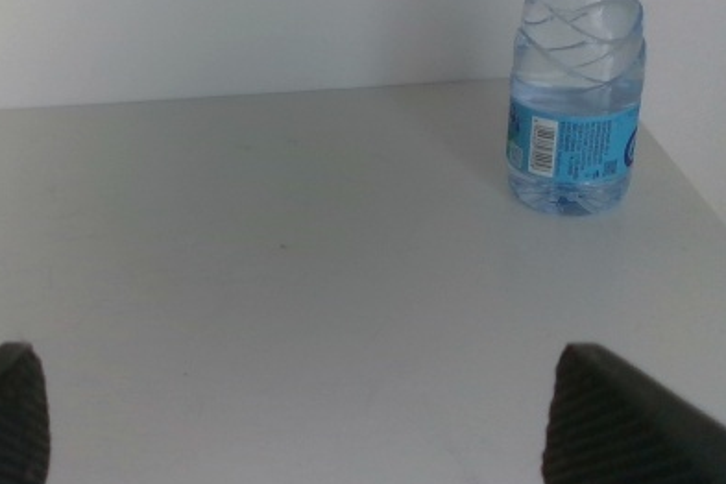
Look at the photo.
<question>If you read the image row by row starting at the top edge, which of the colourful label near (571, 148) or the bottle near (579, 36) comes up first? Return JSON.</question>
<answer>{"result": "the bottle"}</answer>
<question>Which side of the image, left or right, is farther from the colourful label near (571, 148)? Return JSON.</question>
<answer>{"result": "left"}</answer>
<question>Which side of the image, right or left, is nearer to the colourful label near (571, 148)? Return JSON.</question>
<answer>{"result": "right"}</answer>
